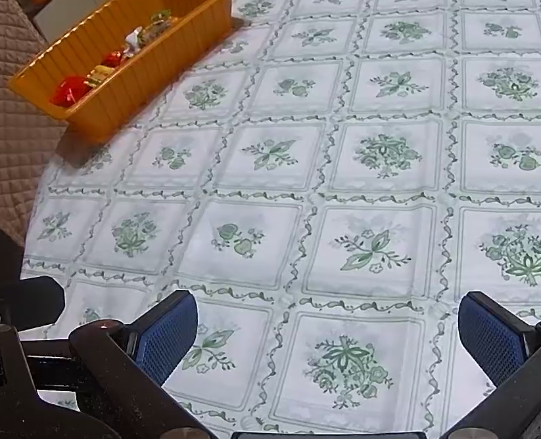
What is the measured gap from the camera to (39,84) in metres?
0.578

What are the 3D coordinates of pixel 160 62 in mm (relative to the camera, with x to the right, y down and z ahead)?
(-122, -167, 503)

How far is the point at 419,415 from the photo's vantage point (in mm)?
252

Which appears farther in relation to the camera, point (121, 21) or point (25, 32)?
point (25, 32)

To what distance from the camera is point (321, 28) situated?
51.2cm

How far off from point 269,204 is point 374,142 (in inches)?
3.87

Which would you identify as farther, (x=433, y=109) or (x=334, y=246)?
(x=433, y=109)

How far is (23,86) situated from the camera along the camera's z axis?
0.551m

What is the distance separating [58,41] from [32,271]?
32.7 centimetres

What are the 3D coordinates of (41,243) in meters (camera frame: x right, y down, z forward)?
(-0.222, 0.026, 0.441)

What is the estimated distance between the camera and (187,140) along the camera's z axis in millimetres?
464

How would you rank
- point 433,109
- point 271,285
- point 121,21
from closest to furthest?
point 271,285
point 433,109
point 121,21

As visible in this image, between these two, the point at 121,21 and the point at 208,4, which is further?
the point at 121,21

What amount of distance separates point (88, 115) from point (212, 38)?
17.9 centimetres

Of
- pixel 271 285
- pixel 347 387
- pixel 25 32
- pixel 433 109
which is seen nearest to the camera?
pixel 347 387

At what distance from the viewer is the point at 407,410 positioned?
10.09 inches

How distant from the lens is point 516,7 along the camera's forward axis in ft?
1.447

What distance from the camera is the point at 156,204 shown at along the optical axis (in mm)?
422

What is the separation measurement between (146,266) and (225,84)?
8.60 inches

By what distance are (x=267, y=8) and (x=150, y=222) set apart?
33.0 cm

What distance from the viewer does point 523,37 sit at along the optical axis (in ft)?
1.344

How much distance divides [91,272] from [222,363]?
0.154m

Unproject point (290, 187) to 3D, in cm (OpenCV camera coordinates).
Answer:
(1.5, -2.5, 38.5)
